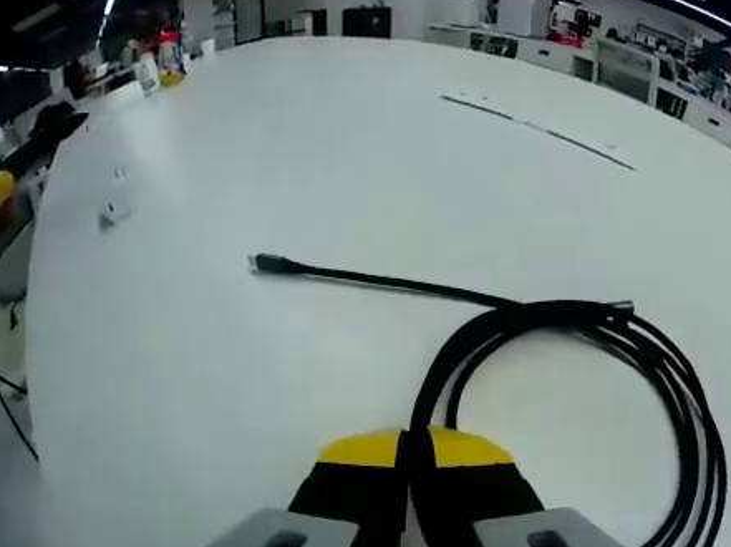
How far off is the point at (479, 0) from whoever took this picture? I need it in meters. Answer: roughly 2.008 meters
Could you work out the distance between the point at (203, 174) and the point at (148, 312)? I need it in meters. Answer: roughly 0.179 meters
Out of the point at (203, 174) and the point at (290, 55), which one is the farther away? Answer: the point at (290, 55)
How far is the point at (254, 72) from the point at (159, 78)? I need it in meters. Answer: roughly 0.304 meters
